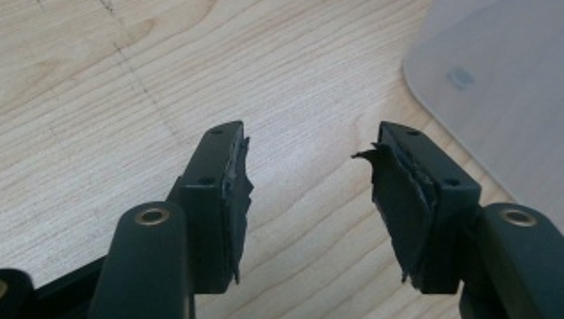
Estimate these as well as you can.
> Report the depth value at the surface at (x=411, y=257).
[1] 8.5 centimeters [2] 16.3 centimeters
1
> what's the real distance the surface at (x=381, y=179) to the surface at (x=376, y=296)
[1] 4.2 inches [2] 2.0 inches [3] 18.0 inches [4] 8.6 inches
2
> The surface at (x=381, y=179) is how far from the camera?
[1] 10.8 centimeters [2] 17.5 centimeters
1
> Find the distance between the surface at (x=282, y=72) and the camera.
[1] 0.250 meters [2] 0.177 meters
2
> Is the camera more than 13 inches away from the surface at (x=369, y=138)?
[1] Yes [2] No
2
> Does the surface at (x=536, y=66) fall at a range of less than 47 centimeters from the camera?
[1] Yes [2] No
1
